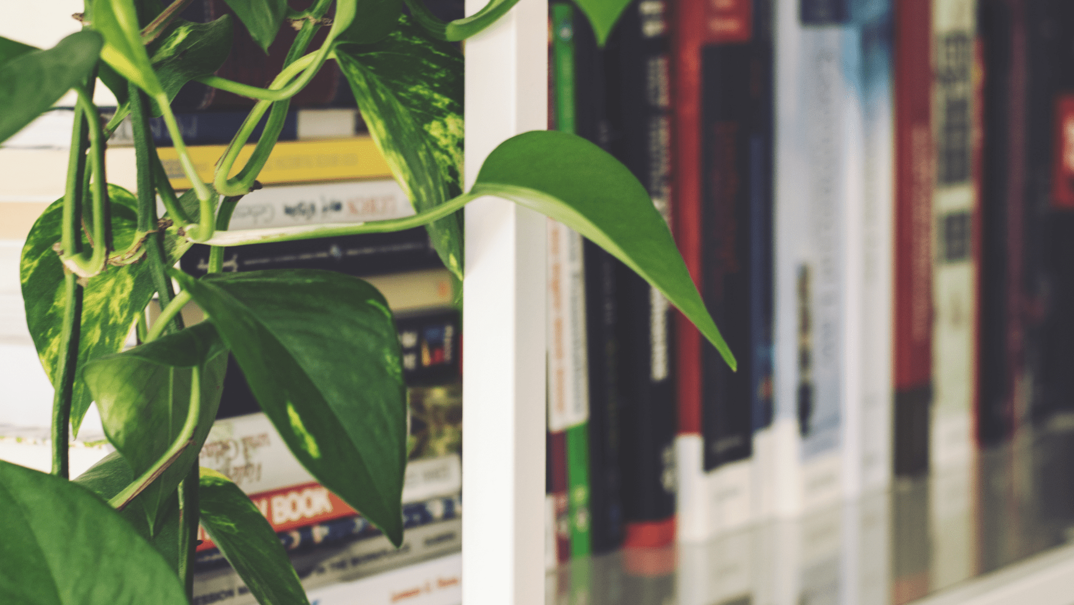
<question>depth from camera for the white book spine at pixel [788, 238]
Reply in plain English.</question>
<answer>It's 0.586 m away.</answer>
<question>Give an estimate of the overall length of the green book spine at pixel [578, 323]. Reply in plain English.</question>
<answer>close to 0.195 m</answer>
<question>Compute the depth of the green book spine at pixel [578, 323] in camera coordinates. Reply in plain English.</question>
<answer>That's 0.534 m.</answer>
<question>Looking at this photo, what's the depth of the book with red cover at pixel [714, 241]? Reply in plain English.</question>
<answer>That's 0.564 m.</answer>
